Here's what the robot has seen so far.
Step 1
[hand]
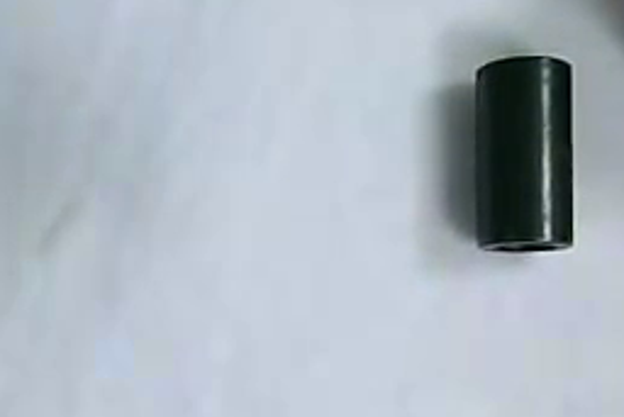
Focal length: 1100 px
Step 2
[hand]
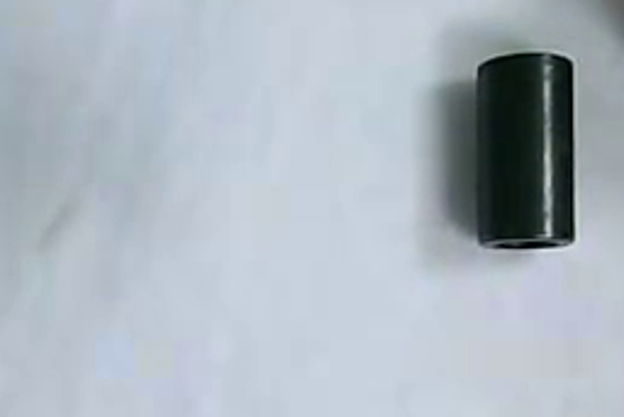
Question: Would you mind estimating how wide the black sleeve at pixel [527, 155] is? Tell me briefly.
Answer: 1.9 centimeters, roughly.

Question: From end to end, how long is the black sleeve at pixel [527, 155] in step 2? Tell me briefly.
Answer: 3.7 centimeters.

